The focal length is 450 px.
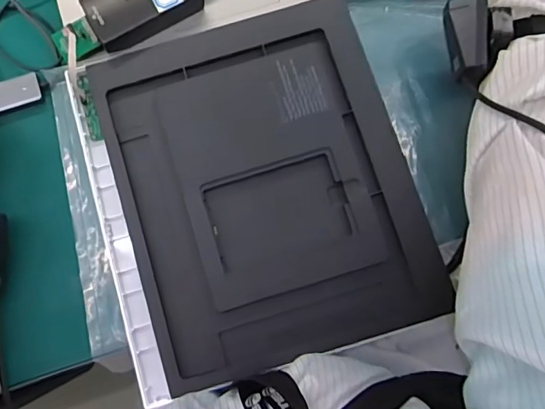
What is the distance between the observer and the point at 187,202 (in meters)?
0.390

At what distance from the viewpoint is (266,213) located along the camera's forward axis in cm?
40.4

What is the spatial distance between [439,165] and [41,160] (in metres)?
0.369

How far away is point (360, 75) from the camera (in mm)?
416

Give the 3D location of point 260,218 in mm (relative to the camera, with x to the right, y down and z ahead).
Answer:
(-11, 12, 404)

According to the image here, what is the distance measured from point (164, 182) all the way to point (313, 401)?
20.9cm

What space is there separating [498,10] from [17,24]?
1.444 ft

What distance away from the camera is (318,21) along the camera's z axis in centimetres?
42.1

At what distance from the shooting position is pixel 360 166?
40.2 cm

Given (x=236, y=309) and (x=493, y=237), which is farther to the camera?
(x=236, y=309)

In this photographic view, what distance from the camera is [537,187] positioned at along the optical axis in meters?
0.305

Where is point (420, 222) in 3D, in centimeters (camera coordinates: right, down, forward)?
(12.4, 1.5, 39.9)

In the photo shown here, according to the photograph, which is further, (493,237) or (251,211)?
(251,211)

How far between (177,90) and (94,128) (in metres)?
0.087

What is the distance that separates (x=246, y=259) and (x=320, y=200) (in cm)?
8.4

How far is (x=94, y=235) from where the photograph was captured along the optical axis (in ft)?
1.313

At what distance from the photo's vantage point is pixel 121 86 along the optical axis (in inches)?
15.68

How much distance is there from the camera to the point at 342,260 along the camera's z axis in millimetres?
401

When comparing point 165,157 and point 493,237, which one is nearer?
point 493,237

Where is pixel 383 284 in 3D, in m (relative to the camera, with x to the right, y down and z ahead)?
(0.093, 0.067, 0.400)

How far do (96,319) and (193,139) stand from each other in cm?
17.9
